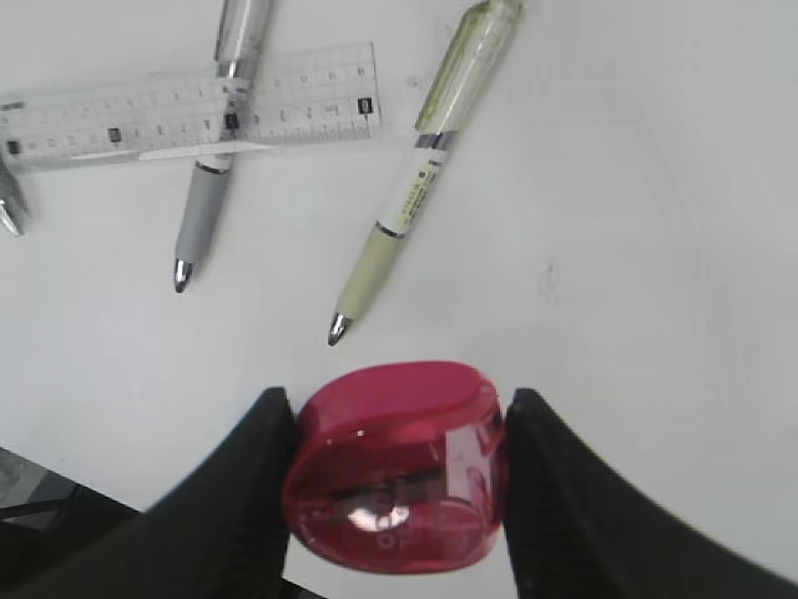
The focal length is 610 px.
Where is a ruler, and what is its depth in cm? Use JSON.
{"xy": [314, 96], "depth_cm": 20.9}
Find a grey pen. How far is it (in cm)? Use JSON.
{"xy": [251, 21], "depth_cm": 20.4}
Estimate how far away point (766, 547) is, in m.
0.247
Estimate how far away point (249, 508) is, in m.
0.080
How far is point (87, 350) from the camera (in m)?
0.274
